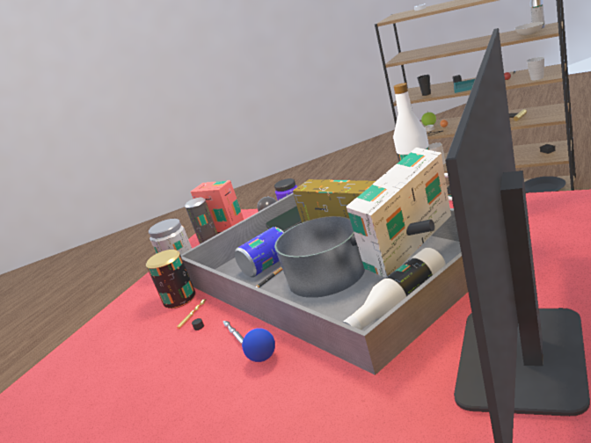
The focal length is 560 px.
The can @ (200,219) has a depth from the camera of 1.411 metres.
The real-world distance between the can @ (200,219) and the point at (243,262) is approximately 0.235 metres.
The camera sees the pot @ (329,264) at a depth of 1.058 metres.
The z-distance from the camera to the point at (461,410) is 0.733 metres.
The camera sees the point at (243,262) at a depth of 1.234 metres.
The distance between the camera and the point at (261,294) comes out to 1.022 metres.
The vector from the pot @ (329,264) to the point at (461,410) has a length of 0.400 metres.
